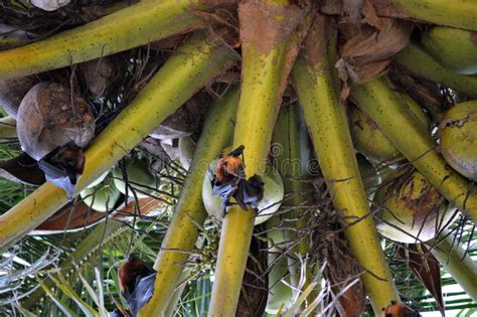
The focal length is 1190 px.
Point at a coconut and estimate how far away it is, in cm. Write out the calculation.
Position in the image: (411, 208)
Opposite edges: (374, 197), (450, 221)
Span in pixels = sqrt((450 - 374)^2 + (221 - 197)^2) = 80 px
True span: about 21.0 cm
Depth = focal length * true span / span in pixels = 1190 * 21.0 / 80 = 312.4 cm
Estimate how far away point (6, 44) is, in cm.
295.1
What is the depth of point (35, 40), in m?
2.939
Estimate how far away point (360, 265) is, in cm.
292.3
